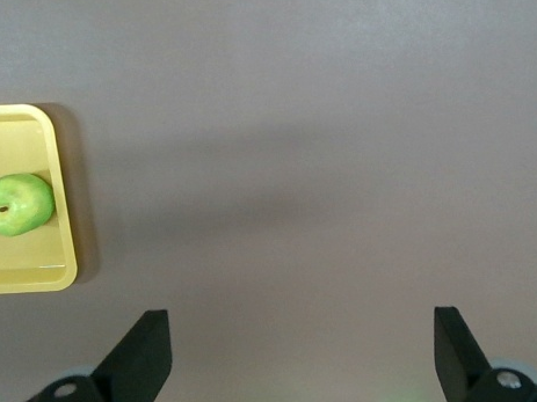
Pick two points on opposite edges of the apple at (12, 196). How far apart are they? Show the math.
True span ≈ 7.9 cm
Edge pixels: (5, 175), (25, 233)
Apparent span = √((25 − 5)² + (233 − 175)²) = 61 px
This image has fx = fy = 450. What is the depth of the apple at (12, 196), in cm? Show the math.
Depth = focal length × true span / apparent span = 450 × 7.9 / 61 = 58.3 cm
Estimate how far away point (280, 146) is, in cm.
61.8
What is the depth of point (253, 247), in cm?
64.6
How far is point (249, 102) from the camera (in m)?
0.606
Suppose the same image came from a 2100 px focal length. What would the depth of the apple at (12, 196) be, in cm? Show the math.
Depth = focal length × true span / apparent span = 2100 × 7.9 / 61 = 272.0 cm
